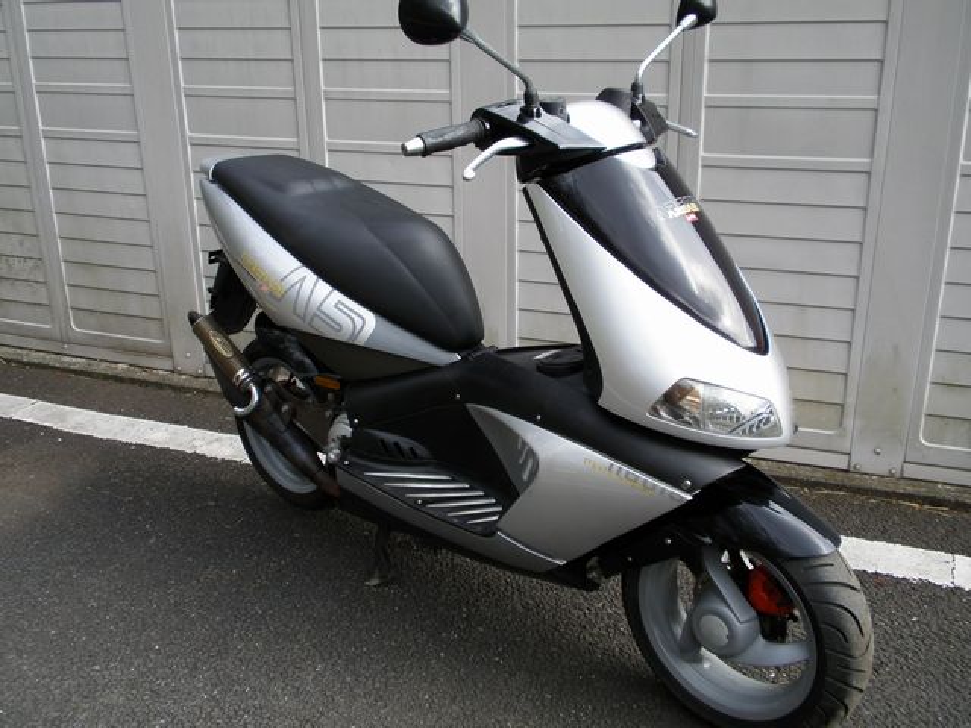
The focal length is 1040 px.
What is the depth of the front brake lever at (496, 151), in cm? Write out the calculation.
Endpoints: (462, 178), (525, 140)
Real size ≈ 11.8 cm
Apparent size = √((525 − 462)² + (178 − 140)²) = 74 px
Depth = focal length × real size ÷ apparent size = 1040 × 11.8 ÷ 74 = 165.8 cm
